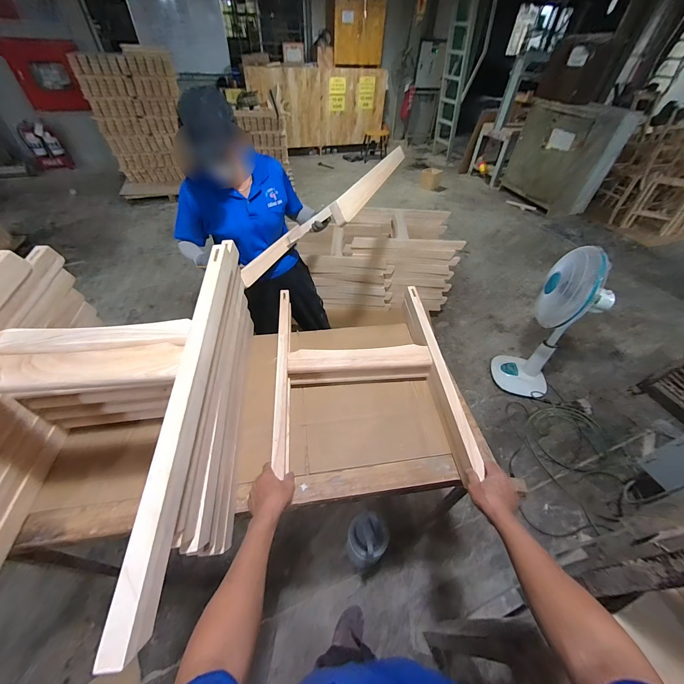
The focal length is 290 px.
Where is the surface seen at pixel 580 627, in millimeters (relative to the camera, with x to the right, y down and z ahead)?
(300, 359, 369)

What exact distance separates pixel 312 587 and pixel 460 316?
1976 millimetres

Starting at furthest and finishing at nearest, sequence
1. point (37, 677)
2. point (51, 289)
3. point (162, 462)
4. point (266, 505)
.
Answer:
point (37, 677) > point (51, 289) > point (266, 505) > point (162, 462)

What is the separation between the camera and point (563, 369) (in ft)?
6.778

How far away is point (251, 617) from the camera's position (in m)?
0.406

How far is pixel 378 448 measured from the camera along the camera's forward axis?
0.824 m

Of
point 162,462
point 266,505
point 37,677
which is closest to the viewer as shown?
point 162,462

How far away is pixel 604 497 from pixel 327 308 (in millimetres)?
1888

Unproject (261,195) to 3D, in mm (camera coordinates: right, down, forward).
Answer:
(-309, -563, 1129)

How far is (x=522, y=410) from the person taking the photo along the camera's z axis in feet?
5.986

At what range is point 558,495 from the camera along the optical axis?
140.3 centimetres

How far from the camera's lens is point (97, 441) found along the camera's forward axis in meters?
0.778

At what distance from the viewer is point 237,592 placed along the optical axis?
41.2 cm

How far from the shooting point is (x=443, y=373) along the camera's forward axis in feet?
2.845

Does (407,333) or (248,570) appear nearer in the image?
(248,570)

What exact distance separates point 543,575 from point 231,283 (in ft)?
2.872

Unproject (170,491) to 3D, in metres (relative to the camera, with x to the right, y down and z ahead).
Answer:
(-0.240, 0.209, 0.411)

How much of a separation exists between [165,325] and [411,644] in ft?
4.586

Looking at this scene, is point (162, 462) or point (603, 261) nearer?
point (162, 462)

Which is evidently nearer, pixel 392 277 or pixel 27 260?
pixel 27 260

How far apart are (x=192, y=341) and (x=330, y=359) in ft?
1.383

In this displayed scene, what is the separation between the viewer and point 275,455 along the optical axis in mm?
692

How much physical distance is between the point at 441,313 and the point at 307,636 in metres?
2.186
